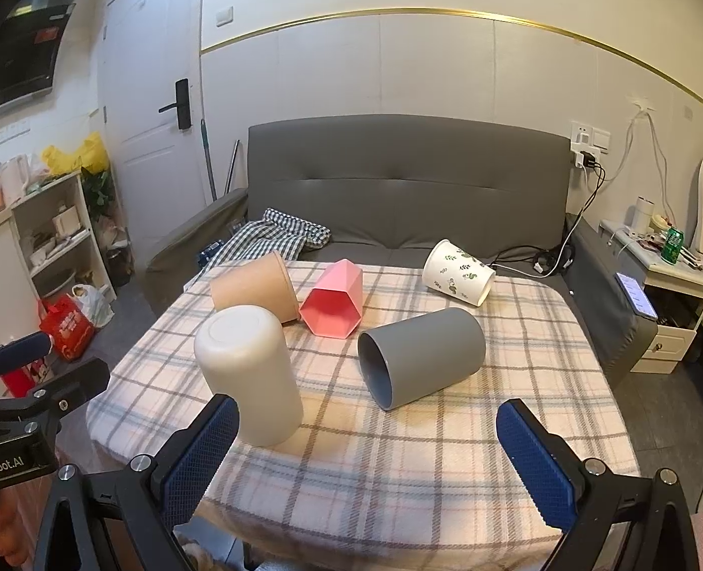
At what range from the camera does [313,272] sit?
48.0cm

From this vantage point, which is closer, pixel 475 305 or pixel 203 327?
pixel 203 327

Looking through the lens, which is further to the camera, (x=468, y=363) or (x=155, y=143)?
(x=155, y=143)

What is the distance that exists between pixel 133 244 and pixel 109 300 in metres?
0.437

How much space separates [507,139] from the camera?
0.799 metres

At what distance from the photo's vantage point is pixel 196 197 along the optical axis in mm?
1356

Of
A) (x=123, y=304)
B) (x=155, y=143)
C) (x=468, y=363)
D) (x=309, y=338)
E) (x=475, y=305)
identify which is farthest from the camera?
(x=123, y=304)

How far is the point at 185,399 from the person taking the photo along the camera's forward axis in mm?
266

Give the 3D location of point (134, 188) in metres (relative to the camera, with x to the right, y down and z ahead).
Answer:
(-1.293, -0.597, 1.448)

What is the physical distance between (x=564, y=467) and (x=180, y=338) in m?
0.404

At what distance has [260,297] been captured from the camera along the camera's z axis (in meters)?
0.319

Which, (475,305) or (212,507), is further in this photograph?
(475,305)

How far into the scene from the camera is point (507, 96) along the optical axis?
80.5 centimetres

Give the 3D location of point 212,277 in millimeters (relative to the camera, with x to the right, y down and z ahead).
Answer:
(-234, -17, 486)

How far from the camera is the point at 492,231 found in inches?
36.00

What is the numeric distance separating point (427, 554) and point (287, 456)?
0.433 feet

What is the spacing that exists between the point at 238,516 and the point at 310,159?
3.404 ft

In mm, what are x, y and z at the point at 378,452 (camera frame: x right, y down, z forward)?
(20, 131, 218)

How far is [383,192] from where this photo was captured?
3.211 feet

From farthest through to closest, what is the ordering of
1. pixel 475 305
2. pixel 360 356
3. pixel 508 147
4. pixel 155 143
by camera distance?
pixel 155 143, pixel 508 147, pixel 475 305, pixel 360 356

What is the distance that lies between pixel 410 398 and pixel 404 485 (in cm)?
7.1

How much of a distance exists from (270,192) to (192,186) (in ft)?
1.805

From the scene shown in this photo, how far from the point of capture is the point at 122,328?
4.005 ft
